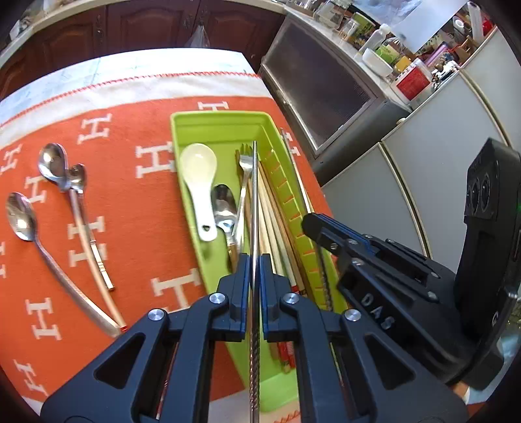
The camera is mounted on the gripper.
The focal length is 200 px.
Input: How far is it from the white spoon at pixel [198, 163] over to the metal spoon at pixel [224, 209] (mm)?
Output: 59
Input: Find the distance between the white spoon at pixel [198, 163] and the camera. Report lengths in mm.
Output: 205
